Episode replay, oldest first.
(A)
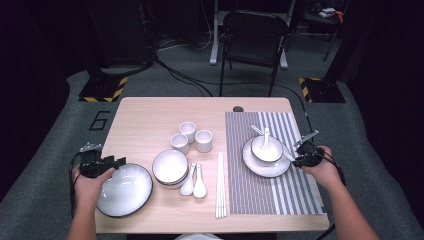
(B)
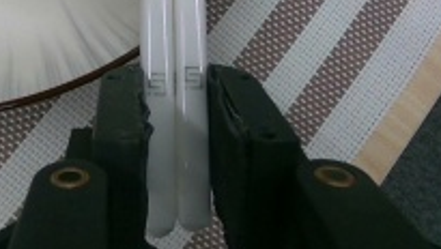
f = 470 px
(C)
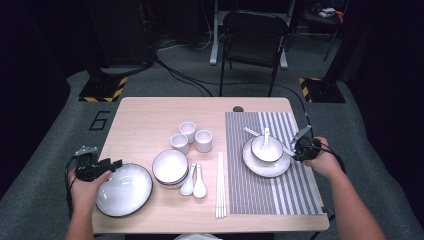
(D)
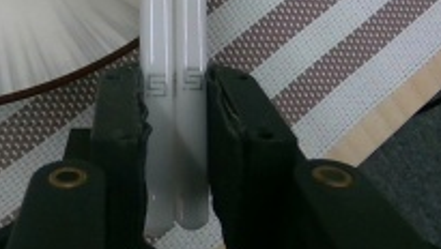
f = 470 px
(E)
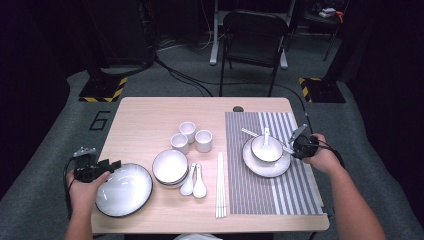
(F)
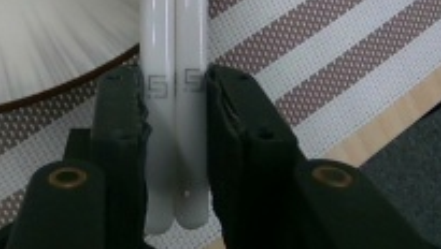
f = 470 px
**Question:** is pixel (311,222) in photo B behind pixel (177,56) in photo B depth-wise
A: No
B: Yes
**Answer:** A

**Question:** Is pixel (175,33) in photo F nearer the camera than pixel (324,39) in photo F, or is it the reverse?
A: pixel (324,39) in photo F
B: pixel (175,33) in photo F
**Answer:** B

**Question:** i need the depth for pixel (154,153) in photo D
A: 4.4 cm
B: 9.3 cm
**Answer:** B

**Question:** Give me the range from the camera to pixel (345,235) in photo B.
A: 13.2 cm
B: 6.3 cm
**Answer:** B

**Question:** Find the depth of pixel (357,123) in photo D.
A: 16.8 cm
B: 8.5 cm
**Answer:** A

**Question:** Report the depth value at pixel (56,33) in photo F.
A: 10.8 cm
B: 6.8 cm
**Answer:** A

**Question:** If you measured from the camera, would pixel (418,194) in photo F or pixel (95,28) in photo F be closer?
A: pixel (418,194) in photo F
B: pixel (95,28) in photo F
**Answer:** B

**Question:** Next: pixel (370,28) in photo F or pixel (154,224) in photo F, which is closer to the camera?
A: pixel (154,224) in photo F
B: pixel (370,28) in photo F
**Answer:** A

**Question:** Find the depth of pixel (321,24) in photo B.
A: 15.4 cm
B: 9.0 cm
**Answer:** A

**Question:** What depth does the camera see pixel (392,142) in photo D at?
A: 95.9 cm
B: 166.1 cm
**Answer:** A

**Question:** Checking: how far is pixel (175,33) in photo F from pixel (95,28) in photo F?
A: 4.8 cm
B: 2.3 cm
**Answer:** B

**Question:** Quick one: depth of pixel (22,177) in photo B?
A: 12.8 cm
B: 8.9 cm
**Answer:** A

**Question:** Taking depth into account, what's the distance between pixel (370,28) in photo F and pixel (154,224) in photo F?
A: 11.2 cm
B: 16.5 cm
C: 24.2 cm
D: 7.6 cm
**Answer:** A

